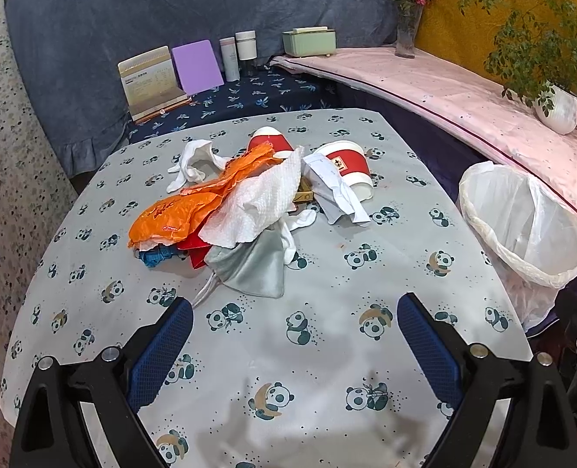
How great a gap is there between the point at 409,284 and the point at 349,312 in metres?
0.069

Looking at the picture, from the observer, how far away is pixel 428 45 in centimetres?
92.1

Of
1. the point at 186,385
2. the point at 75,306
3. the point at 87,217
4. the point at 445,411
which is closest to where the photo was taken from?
the point at 445,411

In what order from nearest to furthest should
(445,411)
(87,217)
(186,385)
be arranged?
(445,411) < (186,385) < (87,217)

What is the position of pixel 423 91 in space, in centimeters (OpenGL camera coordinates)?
(32.0, 33.4, -50.8)

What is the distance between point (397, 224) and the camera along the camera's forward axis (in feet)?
0.990

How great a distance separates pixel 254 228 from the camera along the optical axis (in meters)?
0.248

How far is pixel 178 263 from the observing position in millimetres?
295

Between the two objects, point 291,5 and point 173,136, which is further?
point 291,5

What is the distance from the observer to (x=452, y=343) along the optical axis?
0.236 feet

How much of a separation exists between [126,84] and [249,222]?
897 mm

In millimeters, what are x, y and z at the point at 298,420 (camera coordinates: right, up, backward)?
(7, -148, -174)

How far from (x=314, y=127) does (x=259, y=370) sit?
441 millimetres

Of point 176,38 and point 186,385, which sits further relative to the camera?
point 176,38

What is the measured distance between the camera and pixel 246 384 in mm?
198

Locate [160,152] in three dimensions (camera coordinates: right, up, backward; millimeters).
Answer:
(-276, 171, -506)

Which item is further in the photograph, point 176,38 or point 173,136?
point 176,38

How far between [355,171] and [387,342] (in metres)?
0.203

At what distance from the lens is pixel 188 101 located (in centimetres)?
79.3

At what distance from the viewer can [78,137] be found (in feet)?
2.299

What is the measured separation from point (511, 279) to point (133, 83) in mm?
1150

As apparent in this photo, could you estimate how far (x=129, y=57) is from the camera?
0.686 metres

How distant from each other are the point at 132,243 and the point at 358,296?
269mm
